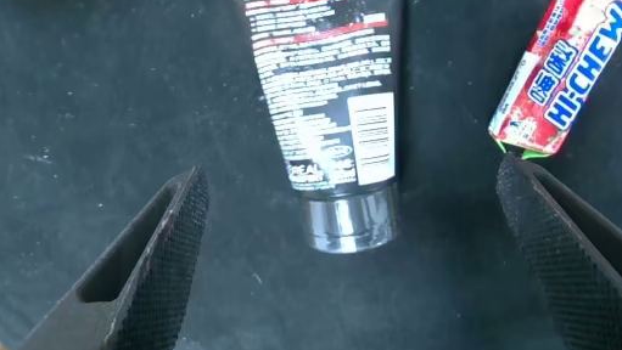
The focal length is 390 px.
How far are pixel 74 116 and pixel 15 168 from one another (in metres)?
0.056

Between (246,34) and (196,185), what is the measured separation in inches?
3.88

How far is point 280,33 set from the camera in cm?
16.7

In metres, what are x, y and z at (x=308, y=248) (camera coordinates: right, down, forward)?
(-0.001, 0.044, 0.234)

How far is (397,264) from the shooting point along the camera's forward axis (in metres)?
0.232

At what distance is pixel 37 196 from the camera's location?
0.237 m

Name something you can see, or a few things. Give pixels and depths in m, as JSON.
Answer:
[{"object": "black squeeze tube", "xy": [329, 79], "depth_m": 0.165}, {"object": "red HI-CHEW stick", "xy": [566, 60], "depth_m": 0.159}]

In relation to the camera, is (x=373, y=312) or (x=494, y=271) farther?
(x=373, y=312)

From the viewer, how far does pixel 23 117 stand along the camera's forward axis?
8.45 inches

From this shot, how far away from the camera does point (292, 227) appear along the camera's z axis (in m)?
0.229

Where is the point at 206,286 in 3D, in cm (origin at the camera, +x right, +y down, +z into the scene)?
(-6.8, 7.2, 25.5)

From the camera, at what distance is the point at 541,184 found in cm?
10.0

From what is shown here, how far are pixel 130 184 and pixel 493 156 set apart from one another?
0.199 m

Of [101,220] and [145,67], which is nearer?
[145,67]

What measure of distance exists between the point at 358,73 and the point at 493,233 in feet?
0.410

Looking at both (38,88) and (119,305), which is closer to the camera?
(119,305)

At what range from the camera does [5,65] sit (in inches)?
7.98

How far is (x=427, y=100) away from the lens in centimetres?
19.0
